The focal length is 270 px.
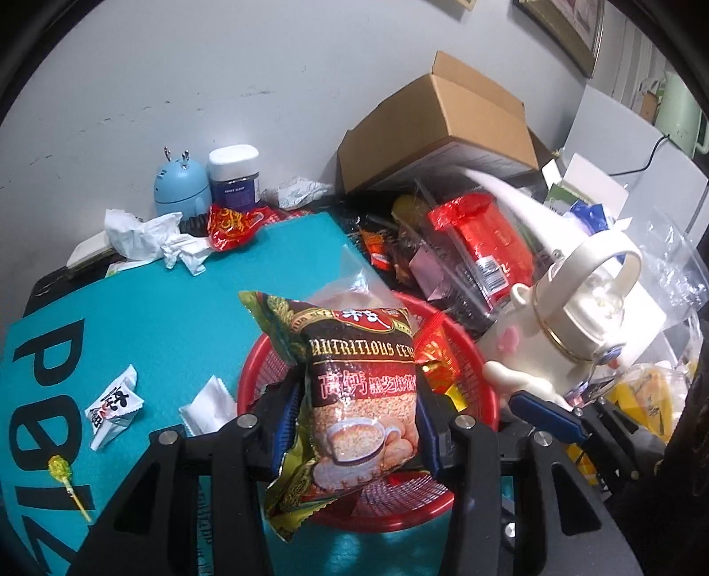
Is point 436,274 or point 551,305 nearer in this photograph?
point 551,305

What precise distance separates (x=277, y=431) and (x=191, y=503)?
0.122 ft

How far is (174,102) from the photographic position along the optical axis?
22.9cm

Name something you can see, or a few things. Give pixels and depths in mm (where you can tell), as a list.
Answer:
- white wrapped sweet [113, 406]
- white sachet [208, 410]: 165 mm
- white-lidded jar [235, 177]: 308 mm
- cereal bag [361, 399]: 75 mm
- cardboard box [443, 129]: 226 mm
- red basket [477, 378]: 188 mm

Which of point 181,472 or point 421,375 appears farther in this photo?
point 421,375

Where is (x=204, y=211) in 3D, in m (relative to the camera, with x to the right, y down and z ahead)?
(-0.196, -0.117, 0.307)

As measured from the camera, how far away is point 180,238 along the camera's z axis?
26.7 centimetres

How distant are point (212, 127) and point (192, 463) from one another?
0.396m

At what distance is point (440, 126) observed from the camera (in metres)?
0.228

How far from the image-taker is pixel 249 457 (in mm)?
65

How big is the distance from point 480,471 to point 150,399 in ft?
0.830

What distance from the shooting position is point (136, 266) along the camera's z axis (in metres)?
0.271

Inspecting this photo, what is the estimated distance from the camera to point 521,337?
16.9cm

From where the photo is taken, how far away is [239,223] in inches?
12.02

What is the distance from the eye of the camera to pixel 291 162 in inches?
15.36

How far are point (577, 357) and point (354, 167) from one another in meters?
0.376

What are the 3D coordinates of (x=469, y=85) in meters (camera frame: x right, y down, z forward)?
(0.144, -0.264, 0.235)

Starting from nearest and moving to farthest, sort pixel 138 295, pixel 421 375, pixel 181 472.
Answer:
1. pixel 181 472
2. pixel 421 375
3. pixel 138 295
